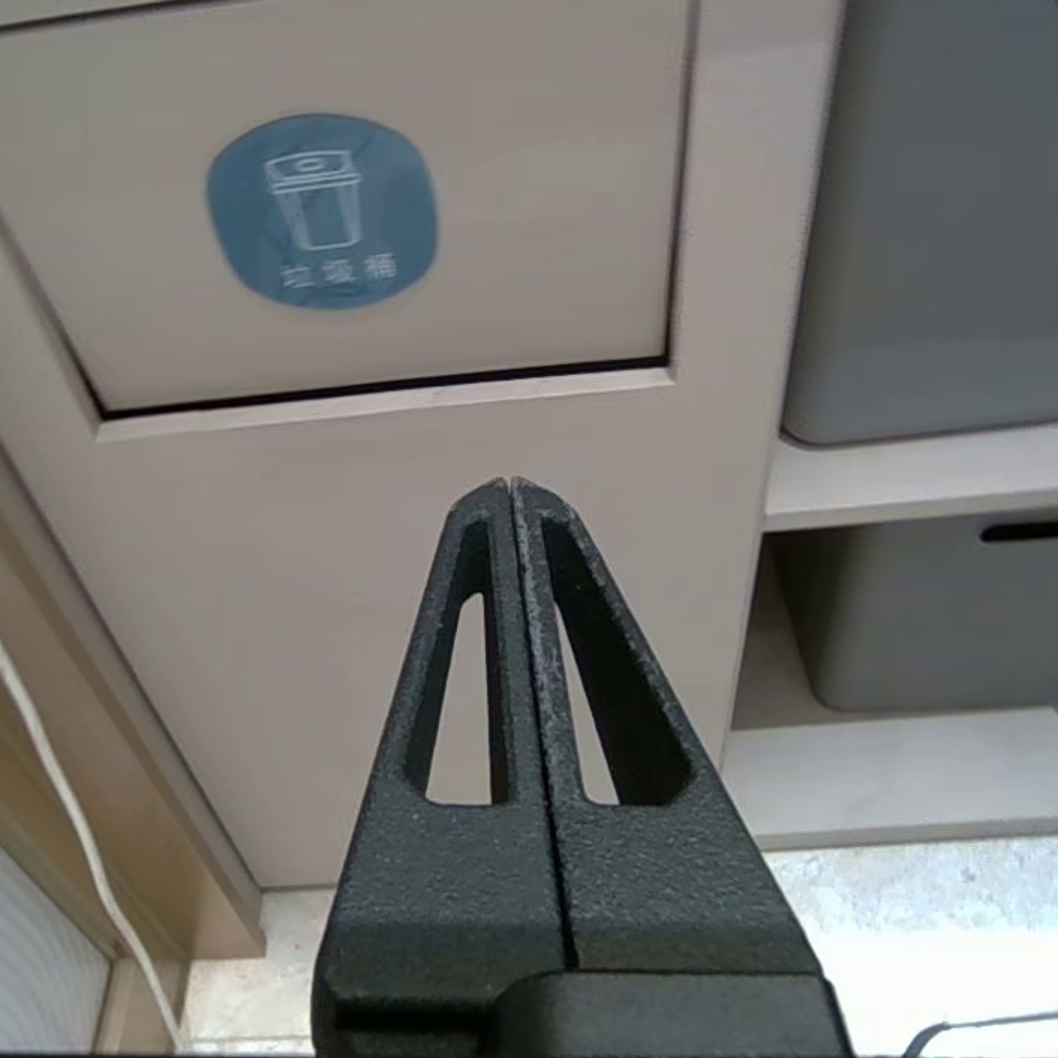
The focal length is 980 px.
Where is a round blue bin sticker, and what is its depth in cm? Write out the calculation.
Location: (321, 177)
Edge pixels: (215, 230), (431, 194)
Apparent size = √((431 - 215)² + (230 - 194)²) = 219 px
Real size ≈ 9.5 cm
Distance from the camera = focal length · real size / apparent size = 980 · 9.5 / 219 = 42.5 cm
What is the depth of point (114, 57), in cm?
36.6
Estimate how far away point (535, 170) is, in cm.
40.6
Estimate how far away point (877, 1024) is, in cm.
78.3
